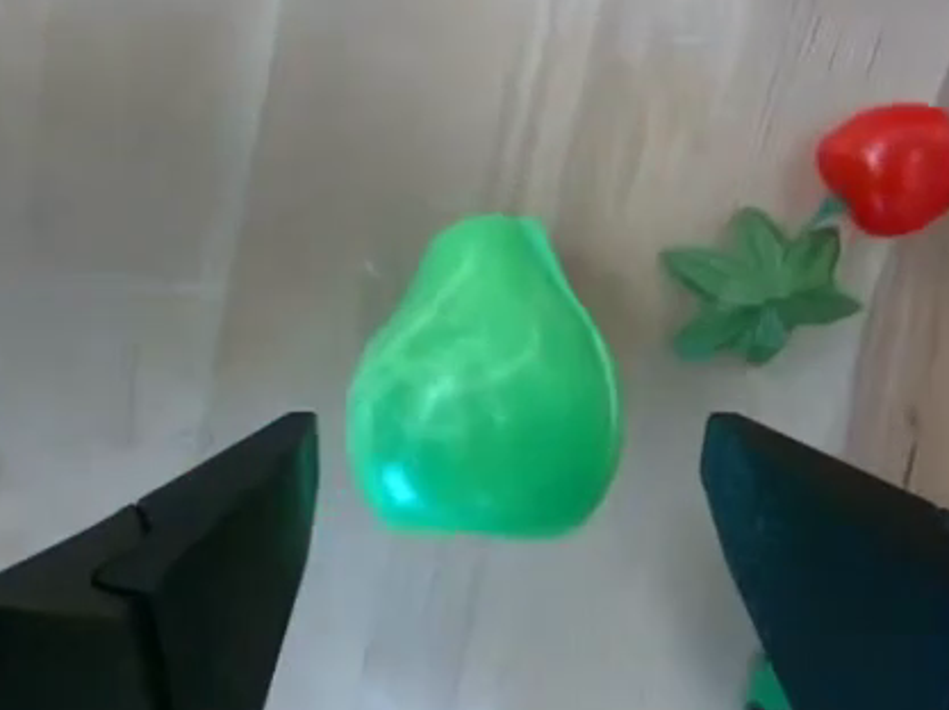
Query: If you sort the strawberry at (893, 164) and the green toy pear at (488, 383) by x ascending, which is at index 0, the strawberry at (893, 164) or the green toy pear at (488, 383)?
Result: the green toy pear
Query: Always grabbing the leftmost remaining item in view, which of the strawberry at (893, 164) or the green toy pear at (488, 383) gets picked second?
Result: the strawberry
